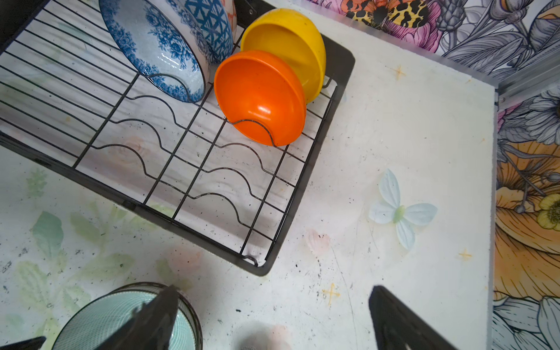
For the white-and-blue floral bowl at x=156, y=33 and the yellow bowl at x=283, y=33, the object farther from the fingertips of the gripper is the white-and-blue floral bowl.
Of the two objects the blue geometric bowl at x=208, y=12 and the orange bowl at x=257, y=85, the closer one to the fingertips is the orange bowl.
